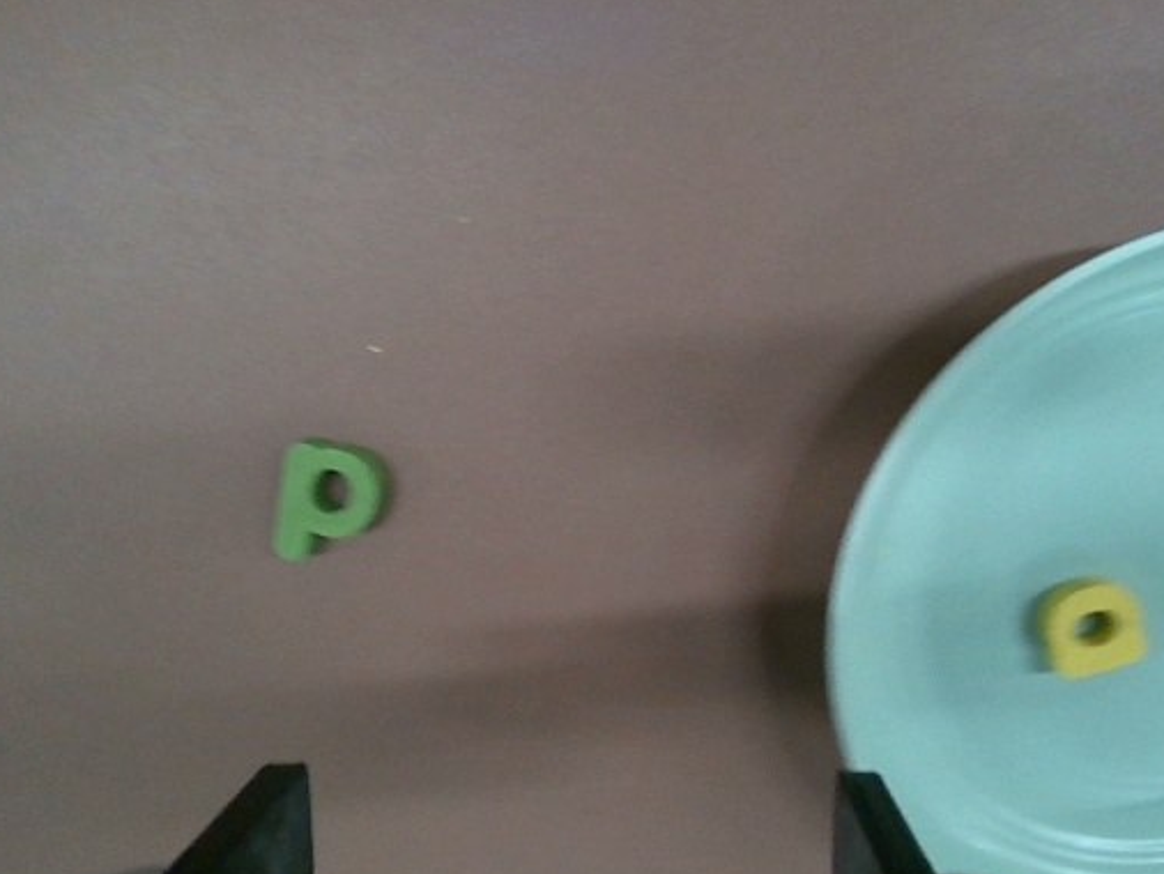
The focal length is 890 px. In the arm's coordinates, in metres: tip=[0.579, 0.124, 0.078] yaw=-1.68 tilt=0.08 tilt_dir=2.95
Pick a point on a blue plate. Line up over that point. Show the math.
Blue plate: pixel (1151, 428)
Going straight down, the gripper lands at: (597, 624)
Error right in the image ≈ 0.144 m
Error up in the image ≈ 0.054 m
Image right, in the arm's axes = (cos(yaw), sin(yaw)) = (cos(-1.68), sin(-1.68)) = (-0.109, -0.994)
Image up, in the arm's axes = (-sin(yaw), cos(yaw)) = (0.994, -0.109)
Move = error right * image right + error up * image up = 0.144 * (-0.109, -0.994) + 0.054 * (0.994, -0.109) = (0.038, -0.149) m
New position = tip + move = (0.579, 0.124) + (0.038, -0.149) = (0.617, -0.025) m
Length of the move = sqrt(0.038^2 + (-0.149)^2) = 0.154 m
Lined up before moving (within 0.02 m)? 0.154 >= 0.02, so no
